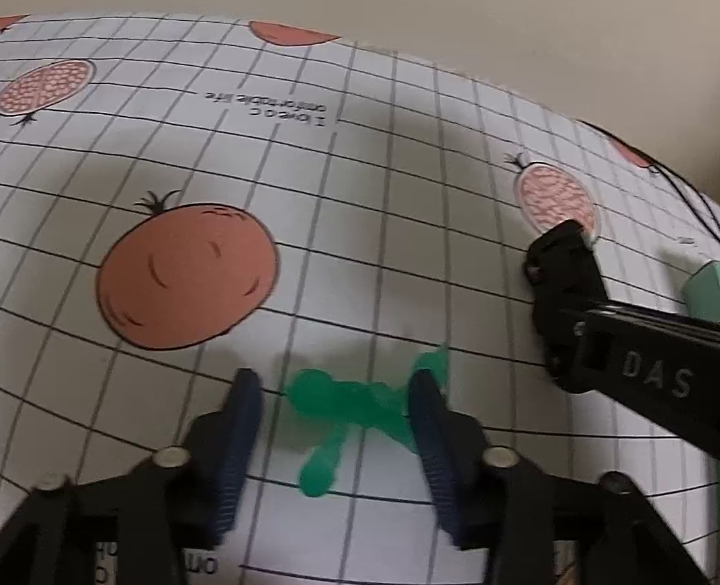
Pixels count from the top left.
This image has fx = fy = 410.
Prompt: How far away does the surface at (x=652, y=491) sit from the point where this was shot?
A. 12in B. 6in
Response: B.

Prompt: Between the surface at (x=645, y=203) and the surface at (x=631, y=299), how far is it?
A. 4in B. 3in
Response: A.

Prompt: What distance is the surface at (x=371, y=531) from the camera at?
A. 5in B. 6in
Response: A.

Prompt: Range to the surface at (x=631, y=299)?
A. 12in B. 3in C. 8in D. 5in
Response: C.

